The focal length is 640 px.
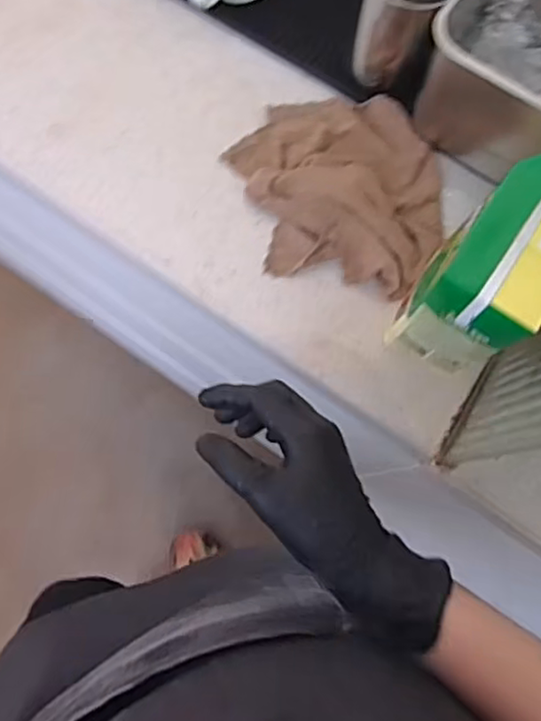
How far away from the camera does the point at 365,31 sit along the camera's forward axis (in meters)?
0.527

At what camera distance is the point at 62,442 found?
127.7 centimetres

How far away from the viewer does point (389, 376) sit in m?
0.532

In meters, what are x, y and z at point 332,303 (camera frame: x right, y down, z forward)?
(0.052, -0.050, 0.542)

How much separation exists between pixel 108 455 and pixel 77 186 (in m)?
0.799

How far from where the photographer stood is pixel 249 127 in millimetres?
571

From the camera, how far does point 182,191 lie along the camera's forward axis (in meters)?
0.556

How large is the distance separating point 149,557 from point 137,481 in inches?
5.33

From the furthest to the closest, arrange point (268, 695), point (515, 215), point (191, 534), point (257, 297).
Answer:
point (191, 534), point (257, 297), point (515, 215), point (268, 695)

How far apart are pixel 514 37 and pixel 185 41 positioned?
12.11 inches

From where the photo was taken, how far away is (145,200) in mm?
552

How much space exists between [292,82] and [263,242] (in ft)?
0.546

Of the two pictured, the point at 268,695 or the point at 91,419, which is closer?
the point at 268,695

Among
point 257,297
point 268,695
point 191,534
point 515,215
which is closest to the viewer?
point 268,695

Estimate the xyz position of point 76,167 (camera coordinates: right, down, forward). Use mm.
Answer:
(-174, -174, 555)

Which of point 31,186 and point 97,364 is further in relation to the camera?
point 97,364

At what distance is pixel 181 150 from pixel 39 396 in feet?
2.798

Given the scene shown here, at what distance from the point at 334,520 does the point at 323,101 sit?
38.5 centimetres

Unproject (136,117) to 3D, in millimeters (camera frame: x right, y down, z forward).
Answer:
(-125, -226, 570)

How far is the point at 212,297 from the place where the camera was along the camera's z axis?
54.2cm

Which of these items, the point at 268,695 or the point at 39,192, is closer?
the point at 268,695

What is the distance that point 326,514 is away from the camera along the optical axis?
37.8 cm

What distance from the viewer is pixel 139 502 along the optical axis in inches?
48.64
